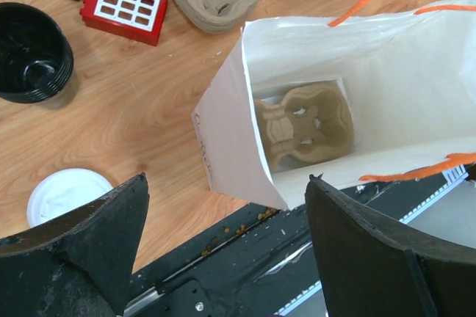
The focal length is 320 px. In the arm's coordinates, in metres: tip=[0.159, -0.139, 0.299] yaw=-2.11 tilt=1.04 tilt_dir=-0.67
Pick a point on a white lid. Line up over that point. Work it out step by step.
White lid: at (67, 195)
Where the gripper would land: (180, 184)
Error right in the image ≈ -0.133 m
Error up in the image ≈ -0.015 m
Image right, in the arm's axes = (cos(yaw), sin(yaw)) = (cos(-2.11), sin(-2.11)) = (-0.513, -0.858)
Image up, in the arm's axes = (-sin(yaw), cos(yaw)) = (0.858, -0.513)
Move = error right × image right + error up × image up = -0.133 × (-0.513, -0.858) + (-0.015) × (0.858, -0.513) = (0.055, 0.122) m
New position = tip + move = (0.159, -0.139) + (0.055, 0.122) = (0.214, -0.017) m
Distance to move = √(0.055² + 0.122²) = 0.134 m
Already lined up (within 0.02 m)? 0.134 ≥ 0.02, so no
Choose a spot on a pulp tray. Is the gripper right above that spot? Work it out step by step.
Pulp tray: at (305, 122)
Where the gripper would land: (180, 184)
Error right in the image ≈ 0.185 m
Error up in the image ≈ 0.093 m
Image right, in the arm's axes = (cos(yaw), sin(yaw)) = (cos(-2.11), sin(-2.11)) = (-0.513, -0.858)
Image up, in the arm's axes = (-sin(yaw), cos(yaw)) = (0.858, -0.513)
Move = error right × image right + error up × image up = 0.185 × (-0.513, -0.858) + 0.093 × (0.858, -0.513) = (-0.015, -0.206) m
New position = tip + move = (0.159, -0.139) + (-0.015, -0.206) = (0.144, -0.345) m
Distance to move = √((-0.015)² + (-0.206)²) = 0.207 m
Lined up (within 0.02 m)? 0.207 ≥ 0.02, so no
